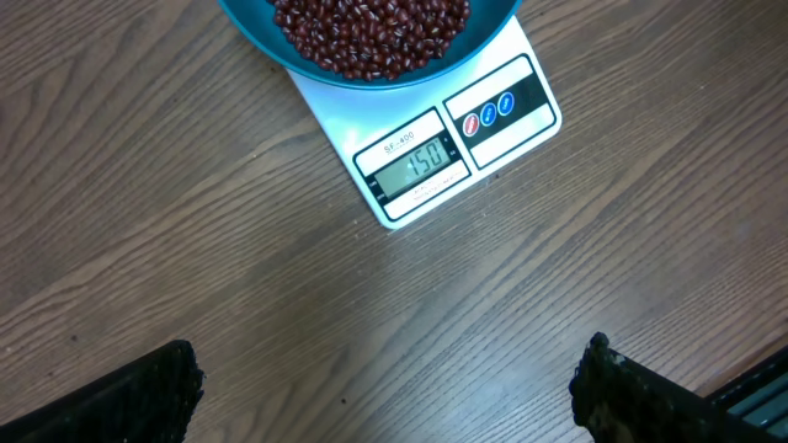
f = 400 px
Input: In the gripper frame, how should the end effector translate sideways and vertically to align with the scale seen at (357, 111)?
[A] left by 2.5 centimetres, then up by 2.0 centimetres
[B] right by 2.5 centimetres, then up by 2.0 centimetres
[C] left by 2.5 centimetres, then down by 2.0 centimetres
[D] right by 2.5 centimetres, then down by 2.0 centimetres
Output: [A]
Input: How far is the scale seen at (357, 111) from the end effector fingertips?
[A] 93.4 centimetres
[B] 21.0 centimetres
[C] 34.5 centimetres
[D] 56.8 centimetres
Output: [B]
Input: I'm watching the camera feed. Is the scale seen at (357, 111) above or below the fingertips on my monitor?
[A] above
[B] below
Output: [A]
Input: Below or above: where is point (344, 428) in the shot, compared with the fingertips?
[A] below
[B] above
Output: [A]
